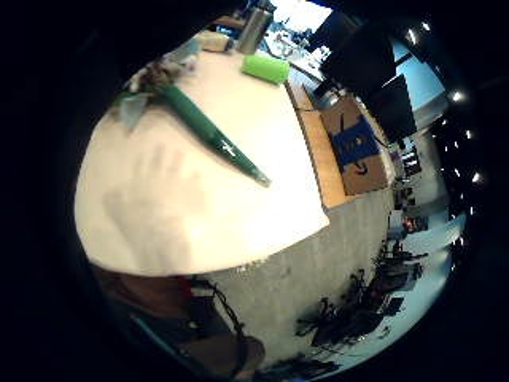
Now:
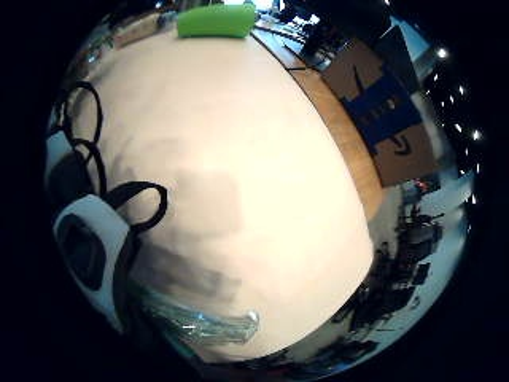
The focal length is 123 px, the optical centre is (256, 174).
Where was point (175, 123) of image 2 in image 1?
[249, 128]
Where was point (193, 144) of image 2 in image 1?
[255, 138]
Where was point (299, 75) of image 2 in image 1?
[303, 113]
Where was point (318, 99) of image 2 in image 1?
[311, 130]
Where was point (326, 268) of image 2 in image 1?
[294, 201]
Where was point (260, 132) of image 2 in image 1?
[277, 141]
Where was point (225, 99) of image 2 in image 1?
[267, 124]
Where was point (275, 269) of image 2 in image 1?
[274, 187]
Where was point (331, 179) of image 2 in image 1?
[302, 166]
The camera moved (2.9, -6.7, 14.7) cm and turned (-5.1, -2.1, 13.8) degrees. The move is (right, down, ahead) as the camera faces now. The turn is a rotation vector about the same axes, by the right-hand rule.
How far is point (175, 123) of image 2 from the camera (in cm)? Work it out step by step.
Match in image 1: (249, 128)
Lens distortion: too large to triangulate
Estimated depth ≈ 7.3 cm
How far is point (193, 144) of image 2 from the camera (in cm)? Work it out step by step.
Match in image 1: (255, 138)
Lens distortion: too large to triangulate
Estimated depth ≈ 7.3 cm
